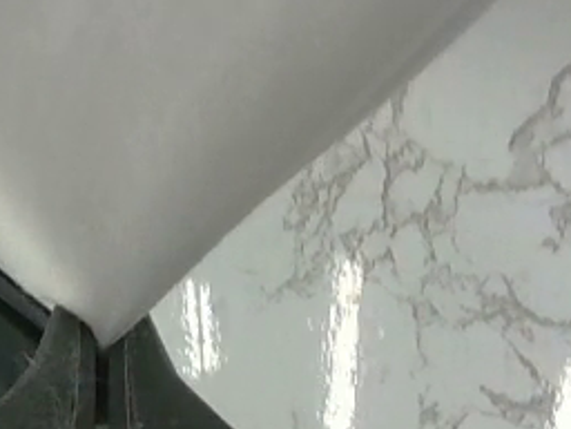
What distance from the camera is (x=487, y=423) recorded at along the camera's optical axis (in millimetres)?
270

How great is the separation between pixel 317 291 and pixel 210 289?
0.061 metres

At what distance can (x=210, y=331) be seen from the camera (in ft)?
1.181

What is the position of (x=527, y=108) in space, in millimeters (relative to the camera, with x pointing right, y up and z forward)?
(56, 25, 222)

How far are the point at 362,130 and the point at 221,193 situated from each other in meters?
0.113

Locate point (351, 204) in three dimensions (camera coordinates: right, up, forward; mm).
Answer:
(19, 3, 276)

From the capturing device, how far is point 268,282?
1.051 ft

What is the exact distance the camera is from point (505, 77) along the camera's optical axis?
0.223 m

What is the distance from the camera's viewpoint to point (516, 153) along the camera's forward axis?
229 mm

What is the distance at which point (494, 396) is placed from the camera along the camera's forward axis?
264mm

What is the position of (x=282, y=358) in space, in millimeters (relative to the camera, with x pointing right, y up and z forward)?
(-2, -53, 331)

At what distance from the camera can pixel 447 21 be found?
0.184 metres

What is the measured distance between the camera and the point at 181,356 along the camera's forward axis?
38.4 centimetres

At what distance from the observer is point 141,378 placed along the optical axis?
0.345 ft

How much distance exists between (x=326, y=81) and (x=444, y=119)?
0.080 meters
